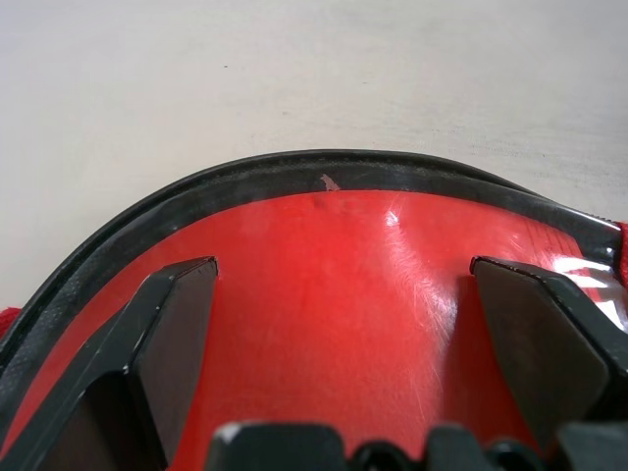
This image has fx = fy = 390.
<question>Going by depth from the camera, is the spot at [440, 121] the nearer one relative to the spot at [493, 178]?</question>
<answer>No</answer>
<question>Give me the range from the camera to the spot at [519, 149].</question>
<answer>15.3 cm</answer>
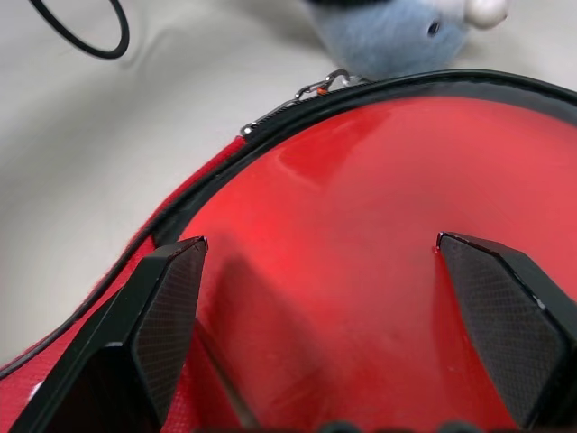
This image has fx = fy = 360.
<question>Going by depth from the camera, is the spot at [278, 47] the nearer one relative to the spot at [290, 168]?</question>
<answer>No</answer>
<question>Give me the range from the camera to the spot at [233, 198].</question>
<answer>13.0 cm</answer>
